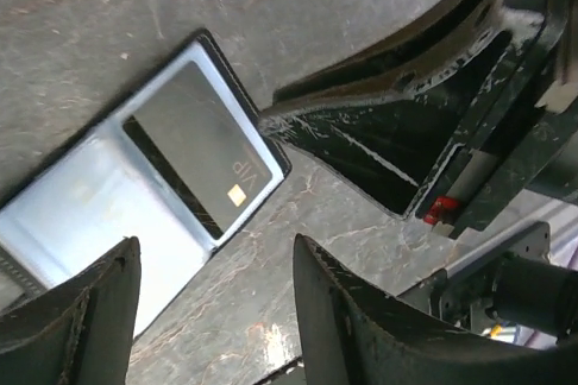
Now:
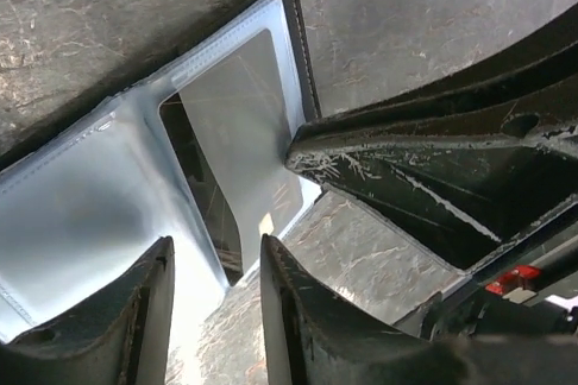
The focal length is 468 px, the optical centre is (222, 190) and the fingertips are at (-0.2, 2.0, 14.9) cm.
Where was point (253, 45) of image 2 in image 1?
[183, 73]
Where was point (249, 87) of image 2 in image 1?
[188, 100]
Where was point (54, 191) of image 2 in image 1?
[67, 187]
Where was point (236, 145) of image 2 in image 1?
[189, 141]
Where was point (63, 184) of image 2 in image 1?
[72, 182]
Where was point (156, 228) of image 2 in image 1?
[141, 208]
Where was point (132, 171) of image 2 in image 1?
[116, 169]
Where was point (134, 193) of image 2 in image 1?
[121, 183]
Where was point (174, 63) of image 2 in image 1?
[130, 98]
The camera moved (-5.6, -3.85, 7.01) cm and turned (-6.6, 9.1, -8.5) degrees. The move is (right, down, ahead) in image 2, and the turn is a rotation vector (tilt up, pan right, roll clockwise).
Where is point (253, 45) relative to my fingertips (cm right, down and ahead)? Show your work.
Match in image 1: (183, 73)
Lens distortion: small
With the camera's turn undone = (183, 73) rotated by (6.6, -9.1, 8.5) degrees = (127, 0)
Disparity in x = 127 - 253 = -126 px
Pixels from centre = 127 - 222 = -95 px
Depth = (focal length × move right - pixels from centre × move ahead) / disparity = (468 × (-5.6) - (-95) × 7.01) / (-126) = (-2620.8 - (-665.95)) / (-126) = -1954.85 / (-126) = 15.5 cm
Right of the camera = (x - centre x) × depth / focal length = (253 - 222) × 15.5 / 468 = 1.0 cm
Down from the camera = (y - centre y) × depth / focal length = (45 - 190) × 15.5 / 468 = -4.8 cm
From the fingertips = (right, down, depth) - fingertips = (1.0, -4.8, 15.5) - (-0.2, 2.0, 14.9) = (1.2, -6.8, 0.6) cm
Is that point where the fingertips would close? no
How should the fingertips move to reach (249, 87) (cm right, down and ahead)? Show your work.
Match in image 1: (188, 100)
Lens distortion: small
With the camera's turn undone = (188, 100) rotated by (6.6, -9.1, 8.5) degrees = (128, 30)
Disparity in x = 128 - 249 = -121 px
Pixels from centre = 128 - 222 = -94 px
Depth = (focal length × move right - pixels from centre × move ahead) / disparity = (468 × (-5.6) - (-94) × 7.01) / (-121) = (-2620.8 - (-658.94)) / (-121) = -1961.86 / (-121) = 16.2 cm
Right of the camera = (x - centre x) × depth / focal length = (249 - 222) × 16.2 / 468 = 0.9 cm
Down from the camera = (y - centre y) × depth / focal length = (87 - 190) × 16.2 / 468 = -3.6 cm
From the fingertips = (right, down, depth) - fingertips = (0.9, -3.6, 16.2) - (-0.2, 2.0, 14.9) = (1.1, -5.6, 1.3) cm
Is that point where the fingertips would close? no
